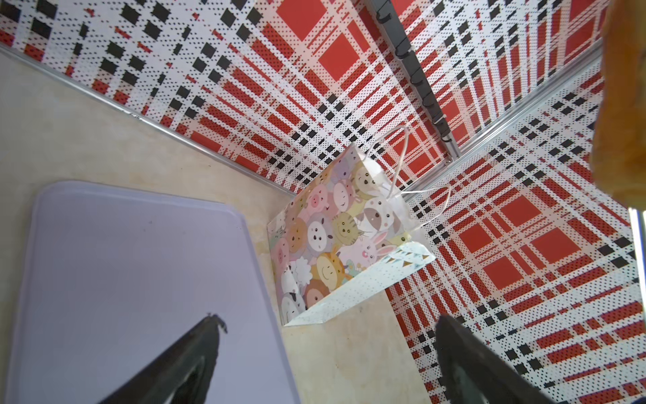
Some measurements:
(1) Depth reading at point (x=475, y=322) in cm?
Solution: 65.9 cm
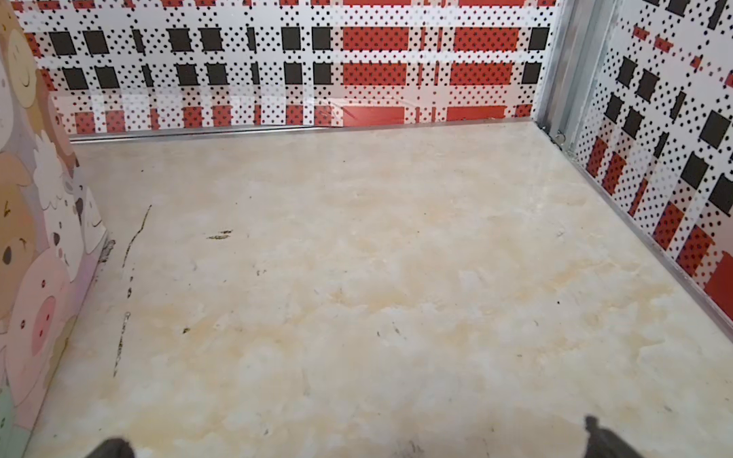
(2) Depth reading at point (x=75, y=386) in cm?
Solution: 23.2 cm
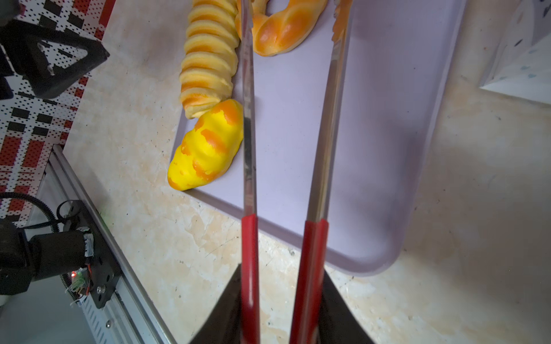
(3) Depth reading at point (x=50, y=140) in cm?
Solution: 46.9 cm
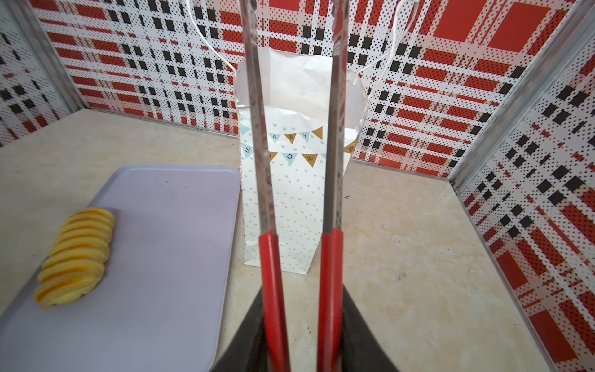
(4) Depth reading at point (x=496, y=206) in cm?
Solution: 50.2 cm
